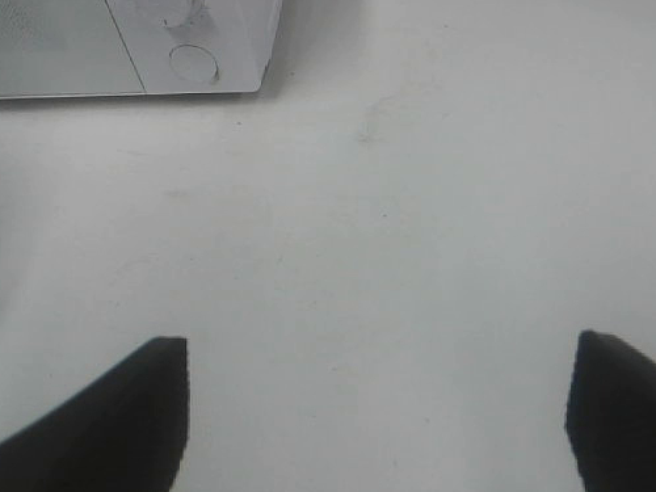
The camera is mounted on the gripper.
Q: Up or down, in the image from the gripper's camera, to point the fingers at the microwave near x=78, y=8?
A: up
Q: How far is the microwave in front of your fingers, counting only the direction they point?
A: 38.6 centimetres
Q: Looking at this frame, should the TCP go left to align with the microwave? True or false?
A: true
